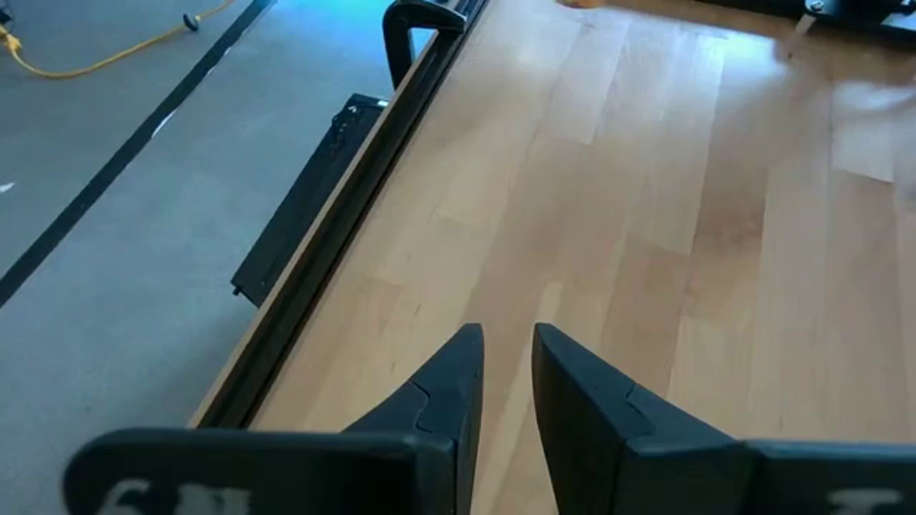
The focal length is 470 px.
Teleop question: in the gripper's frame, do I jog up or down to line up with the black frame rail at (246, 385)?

Go down.

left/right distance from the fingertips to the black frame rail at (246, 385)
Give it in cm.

Around 14.7cm left.

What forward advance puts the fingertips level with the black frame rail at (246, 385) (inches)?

About 5.9in.

